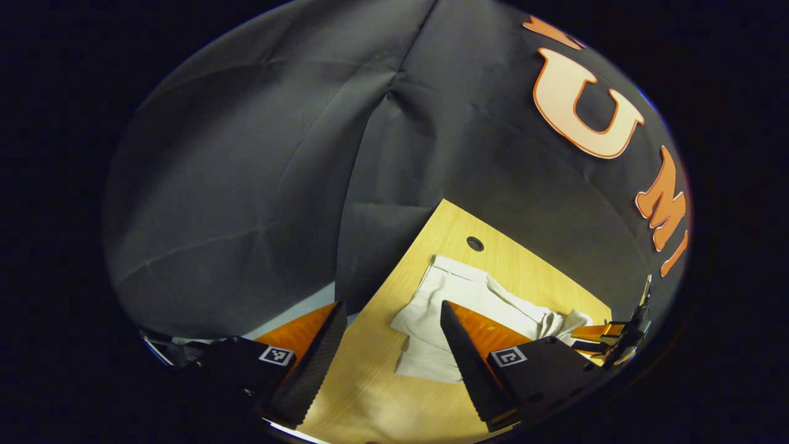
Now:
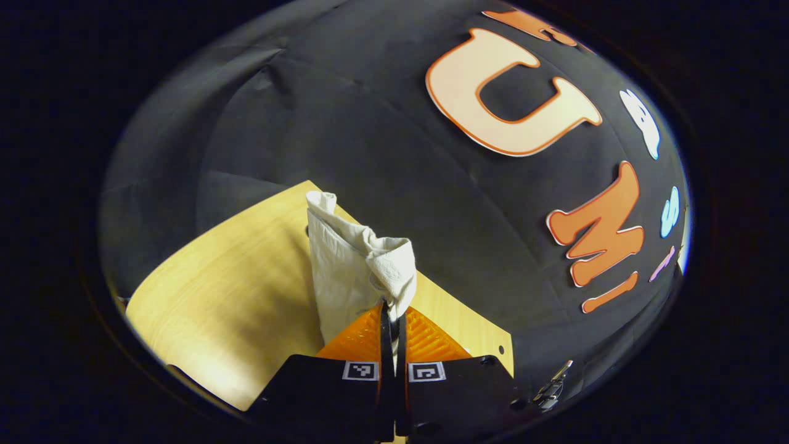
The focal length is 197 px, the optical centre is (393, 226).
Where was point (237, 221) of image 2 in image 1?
[424, 246]
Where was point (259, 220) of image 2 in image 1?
[440, 241]
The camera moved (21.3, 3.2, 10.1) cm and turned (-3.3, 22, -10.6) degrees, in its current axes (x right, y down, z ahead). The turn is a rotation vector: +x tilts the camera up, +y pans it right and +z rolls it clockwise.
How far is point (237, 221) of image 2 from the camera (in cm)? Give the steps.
In image 1: (424, 246)
Lens distortion: too large to triangulate
Depth ≈ 30.3 cm
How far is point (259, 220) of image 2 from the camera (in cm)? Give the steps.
In image 1: (440, 241)
Lens distortion: too large to triangulate
Depth ≈ 34.7 cm
